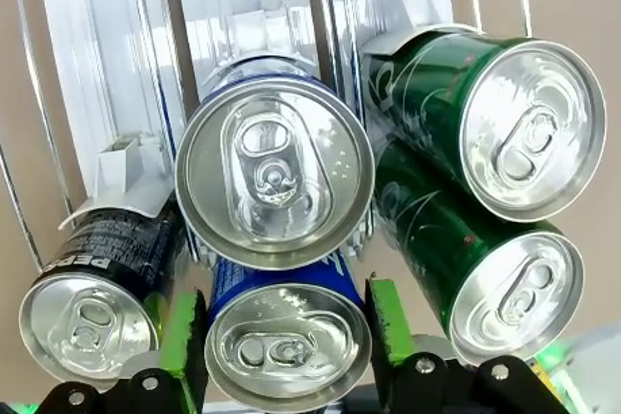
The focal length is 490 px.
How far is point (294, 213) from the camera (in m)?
0.127
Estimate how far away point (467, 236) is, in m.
0.145
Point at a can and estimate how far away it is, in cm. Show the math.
Pixel: (290, 342)
Edge pixels: (206, 340), (368, 328)
Apparent size = √((368 − 206)² + (340 − 328)²) = 162 px
Physical size ≈ 4.6 cm
Distance = focal length × physical size ÷ apparent size = 490 × 4.6 ÷ 162 = 13.9 cm
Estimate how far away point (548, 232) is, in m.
0.130
